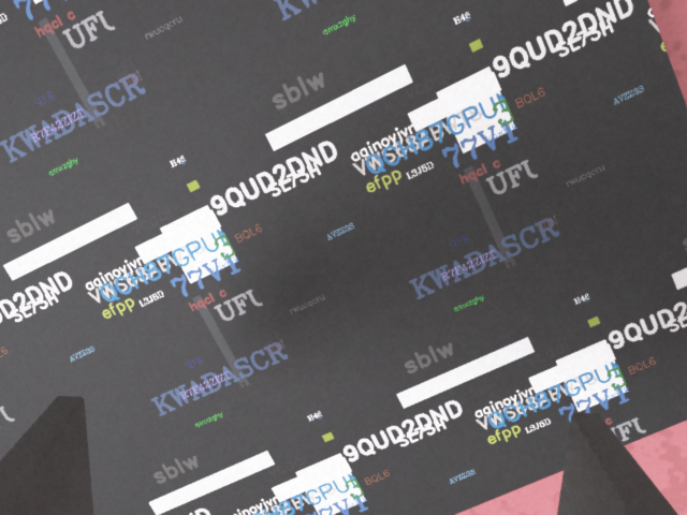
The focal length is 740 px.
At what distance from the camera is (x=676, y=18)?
14.7 centimetres

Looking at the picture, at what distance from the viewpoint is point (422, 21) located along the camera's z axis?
0.131 metres

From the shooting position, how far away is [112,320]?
0.145 meters

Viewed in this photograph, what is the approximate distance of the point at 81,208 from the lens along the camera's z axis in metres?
0.139

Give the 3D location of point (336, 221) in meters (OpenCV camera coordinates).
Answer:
(-0.001, -0.007, 0.140)

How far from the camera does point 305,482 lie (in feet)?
0.503

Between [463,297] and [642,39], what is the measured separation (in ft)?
0.185

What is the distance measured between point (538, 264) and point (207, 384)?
69 millimetres

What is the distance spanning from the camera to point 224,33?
0.430 ft

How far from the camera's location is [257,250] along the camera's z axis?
14.1 cm

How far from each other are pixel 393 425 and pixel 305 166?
0.055 m

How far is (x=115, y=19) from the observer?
131 millimetres

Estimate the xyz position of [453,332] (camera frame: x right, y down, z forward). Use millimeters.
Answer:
(22, 15, 145)

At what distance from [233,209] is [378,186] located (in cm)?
2.8
